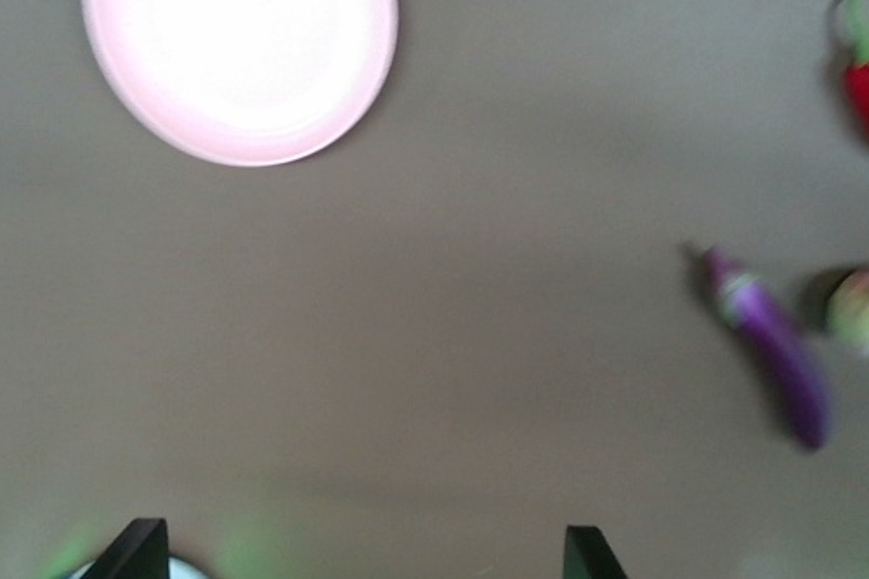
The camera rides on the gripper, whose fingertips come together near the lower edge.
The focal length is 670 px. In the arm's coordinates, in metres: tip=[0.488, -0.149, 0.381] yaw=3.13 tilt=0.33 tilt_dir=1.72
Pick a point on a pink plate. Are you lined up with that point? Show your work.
Pink plate: at (240, 16)
Going straight down, the gripper lands at: (365, 186)
Gap right in the picture ≈ -0.079 m
Gap up in the picture ≈ 0.123 m
Picture right, in the arm's axes = (cos(yaw), sin(yaw)) = (cos(3.13), sin(3.13)) = (-1.000, 0.012)
Picture up, in the arm's axes = (-sin(yaw), cos(yaw)) = (-0.012, -1.000)
Move = gap right × picture right + gap up × picture up = -0.079 × (-1.000, 0.012) + 0.123 × (-0.012, -1.000) = (0.078, -0.124) m
Target = tip + move = (0.488, -0.149) + (0.078, -0.124) = (0.566, -0.273) m
Length of the move = √(0.078² + (-0.124)²) = 0.146 m
Lined up (within 0.02 m)? 0.146 ≥ 0.02, so no
